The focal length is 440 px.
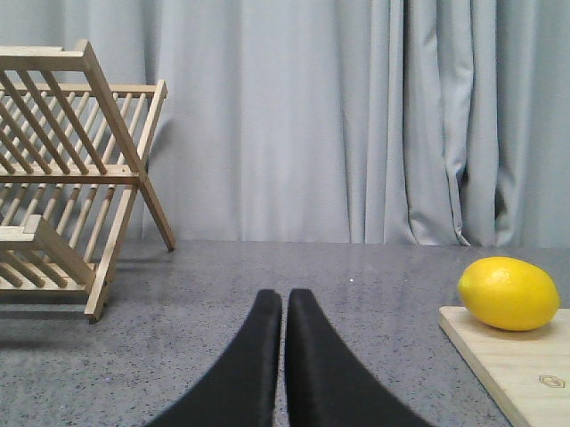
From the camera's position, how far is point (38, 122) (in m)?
0.50

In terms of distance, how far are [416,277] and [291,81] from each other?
0.38 meters

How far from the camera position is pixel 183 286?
0.56 metres

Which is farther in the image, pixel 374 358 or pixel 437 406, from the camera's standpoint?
pixel 374 358

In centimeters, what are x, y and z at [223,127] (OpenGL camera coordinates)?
(-10.9, 12.0, -77.4)

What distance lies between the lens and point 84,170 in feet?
1.76

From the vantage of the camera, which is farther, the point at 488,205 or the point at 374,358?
the point at 488,205

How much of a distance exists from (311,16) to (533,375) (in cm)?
60.1

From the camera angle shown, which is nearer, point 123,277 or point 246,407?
point 246,407

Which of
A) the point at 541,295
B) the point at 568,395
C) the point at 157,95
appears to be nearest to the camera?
the point at 568,395

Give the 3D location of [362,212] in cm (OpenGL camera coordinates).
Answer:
(13.6, -3.0, -78.2)

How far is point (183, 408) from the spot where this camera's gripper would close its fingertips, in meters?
0.05

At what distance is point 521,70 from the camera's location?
0.72 m

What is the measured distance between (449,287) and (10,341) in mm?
489

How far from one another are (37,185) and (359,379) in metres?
0.61

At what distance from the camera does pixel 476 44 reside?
716 millimetres

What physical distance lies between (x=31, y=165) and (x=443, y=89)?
619mm

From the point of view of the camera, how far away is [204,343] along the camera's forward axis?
0.41m

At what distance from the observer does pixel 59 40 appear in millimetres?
772

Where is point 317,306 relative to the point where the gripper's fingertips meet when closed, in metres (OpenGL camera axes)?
(0.008, 0.008, 0.017)

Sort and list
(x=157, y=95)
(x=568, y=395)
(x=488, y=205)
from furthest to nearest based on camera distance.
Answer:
(x=488, y=205) > (x=157, y=95) > (x=568, y=395)

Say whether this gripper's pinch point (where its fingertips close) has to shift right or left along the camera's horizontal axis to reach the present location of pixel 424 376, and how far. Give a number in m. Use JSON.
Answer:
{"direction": "right", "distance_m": 0.112}

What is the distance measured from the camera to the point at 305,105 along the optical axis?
0.75m

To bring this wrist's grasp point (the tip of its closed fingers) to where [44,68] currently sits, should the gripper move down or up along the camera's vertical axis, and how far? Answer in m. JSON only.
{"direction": "up", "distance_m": 0.148}

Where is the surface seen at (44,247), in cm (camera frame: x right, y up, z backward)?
(-20.4, -4.4, -37.6)

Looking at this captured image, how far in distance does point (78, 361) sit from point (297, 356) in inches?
13.97

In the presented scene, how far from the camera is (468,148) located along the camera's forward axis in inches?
29.29
